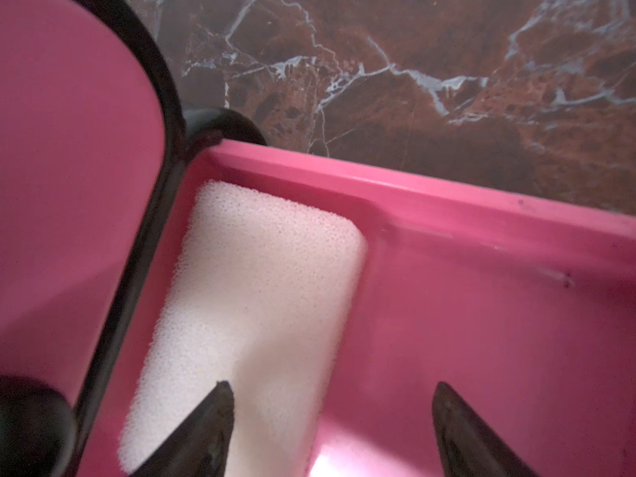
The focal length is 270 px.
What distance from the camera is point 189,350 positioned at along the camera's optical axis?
0.105m

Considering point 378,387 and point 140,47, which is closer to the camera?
point 140,47

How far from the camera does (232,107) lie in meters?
0.170

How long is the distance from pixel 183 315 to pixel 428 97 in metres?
0.141

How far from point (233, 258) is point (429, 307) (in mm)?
80

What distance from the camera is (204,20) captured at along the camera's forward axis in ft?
0.626

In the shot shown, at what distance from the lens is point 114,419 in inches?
4.06

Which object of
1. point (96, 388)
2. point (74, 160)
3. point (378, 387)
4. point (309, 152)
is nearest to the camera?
point (74, 160)

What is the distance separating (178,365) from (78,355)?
0.033 metres

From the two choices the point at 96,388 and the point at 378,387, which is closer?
the point at 96,388

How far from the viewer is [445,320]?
10.3 centimetres

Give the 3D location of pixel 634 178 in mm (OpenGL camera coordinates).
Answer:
(119, 21, -94)

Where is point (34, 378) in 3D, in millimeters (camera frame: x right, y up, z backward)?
(-71, -33, -71)

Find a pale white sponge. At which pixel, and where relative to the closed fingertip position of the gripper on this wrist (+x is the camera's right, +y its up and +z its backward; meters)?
[255, 288], offset (-0.028, 0.034, -0.006)

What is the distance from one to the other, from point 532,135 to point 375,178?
0.256ft

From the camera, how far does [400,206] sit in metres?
0.096

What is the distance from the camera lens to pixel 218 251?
10.7 cm

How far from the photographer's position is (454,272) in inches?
4.08
